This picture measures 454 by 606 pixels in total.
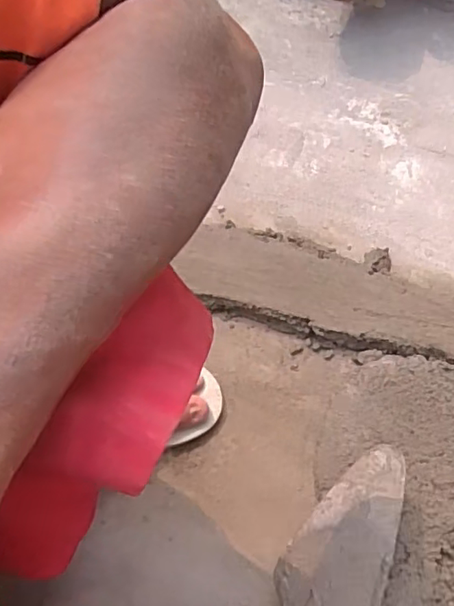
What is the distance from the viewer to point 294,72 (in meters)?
0.808

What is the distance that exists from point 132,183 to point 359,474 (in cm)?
37.2

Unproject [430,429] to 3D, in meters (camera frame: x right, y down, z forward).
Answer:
(0.211, 0.129, 0.508)

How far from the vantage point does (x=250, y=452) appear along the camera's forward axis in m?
0.563

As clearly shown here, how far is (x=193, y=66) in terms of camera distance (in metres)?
0.200

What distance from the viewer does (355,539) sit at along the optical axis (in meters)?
0.440

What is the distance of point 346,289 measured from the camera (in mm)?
588

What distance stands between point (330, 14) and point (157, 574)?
2.726 ft

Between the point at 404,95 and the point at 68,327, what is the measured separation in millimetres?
735

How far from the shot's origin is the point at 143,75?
0.191 meters

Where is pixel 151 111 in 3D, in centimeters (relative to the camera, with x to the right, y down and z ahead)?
(-2.2, -6.6, 18.8)

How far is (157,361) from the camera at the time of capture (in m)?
0.213

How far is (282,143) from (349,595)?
55.7cm

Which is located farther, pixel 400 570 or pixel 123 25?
pixel 400 570

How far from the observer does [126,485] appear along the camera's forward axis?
0.187 m

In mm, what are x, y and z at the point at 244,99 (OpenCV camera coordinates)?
(11, -91, 234)

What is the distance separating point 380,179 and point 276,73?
10.39 inches

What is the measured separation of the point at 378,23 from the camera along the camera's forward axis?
82.0 cm

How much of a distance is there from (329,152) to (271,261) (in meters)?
0.207
